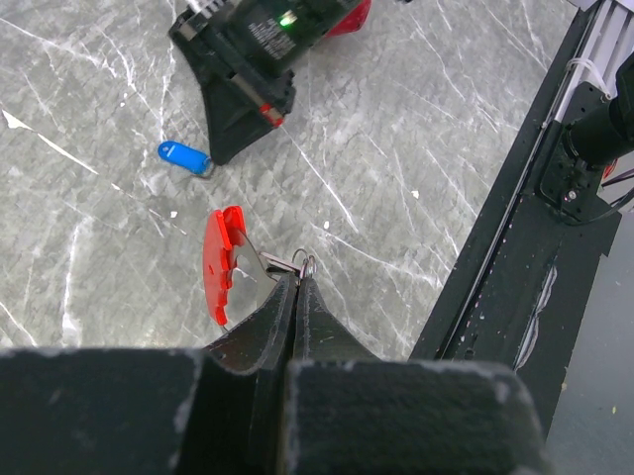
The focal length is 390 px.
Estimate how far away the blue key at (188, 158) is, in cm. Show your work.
True size ≈ 4.9 cm
Edges: (159, 145), (208, 167)
Apparent size = √((208 - 159)² + (167 - 145)²) = 54 px
Depth = focal length · true size / apparent size = 390 · 4.9 / 54 = 35.4 cm
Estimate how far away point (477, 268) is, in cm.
41.0
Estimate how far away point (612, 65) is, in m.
0.547
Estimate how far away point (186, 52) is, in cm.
28.2
